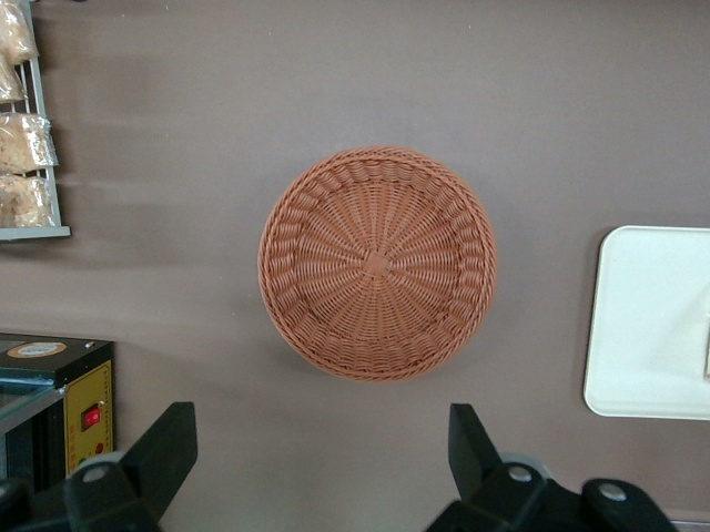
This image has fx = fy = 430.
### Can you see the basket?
yep

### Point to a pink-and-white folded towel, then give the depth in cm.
pink-and-white folded towel not visible

